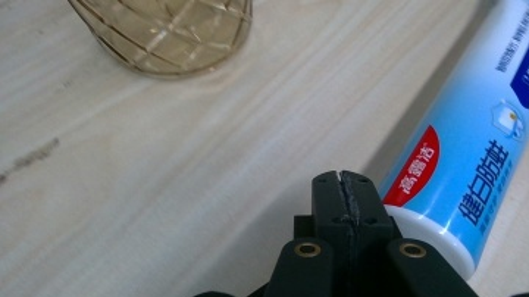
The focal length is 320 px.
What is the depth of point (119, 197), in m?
0.119
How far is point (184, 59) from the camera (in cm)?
13.4
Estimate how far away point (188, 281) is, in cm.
11.0
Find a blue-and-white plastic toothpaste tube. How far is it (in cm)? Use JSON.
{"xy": [444, 185], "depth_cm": 10.7}
